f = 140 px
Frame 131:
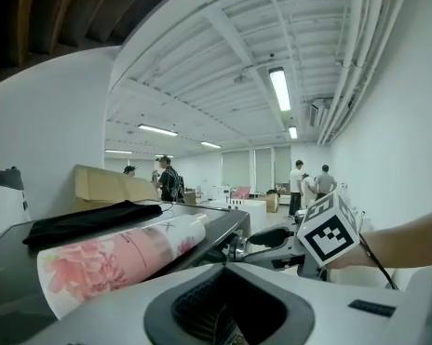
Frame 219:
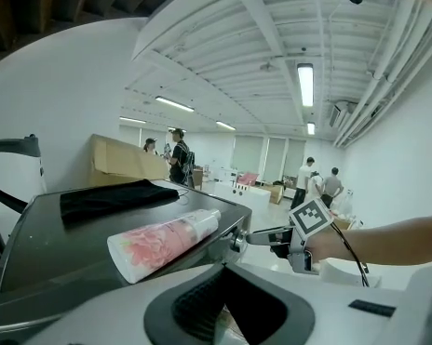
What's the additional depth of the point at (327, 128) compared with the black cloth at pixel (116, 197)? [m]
3.41 meters

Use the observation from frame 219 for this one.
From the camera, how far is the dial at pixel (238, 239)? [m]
0.34 meters

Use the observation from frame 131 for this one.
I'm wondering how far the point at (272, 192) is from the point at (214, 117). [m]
3.12 meters

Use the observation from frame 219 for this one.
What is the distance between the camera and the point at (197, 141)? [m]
5.66 meters

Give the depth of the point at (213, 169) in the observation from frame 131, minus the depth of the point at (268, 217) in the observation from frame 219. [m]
1.95 meters

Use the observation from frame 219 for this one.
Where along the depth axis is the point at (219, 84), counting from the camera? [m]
2.93 meters

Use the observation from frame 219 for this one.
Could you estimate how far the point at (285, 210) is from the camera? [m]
4.02 meters

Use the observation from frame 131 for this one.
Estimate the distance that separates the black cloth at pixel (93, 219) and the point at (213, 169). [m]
5.00 meters

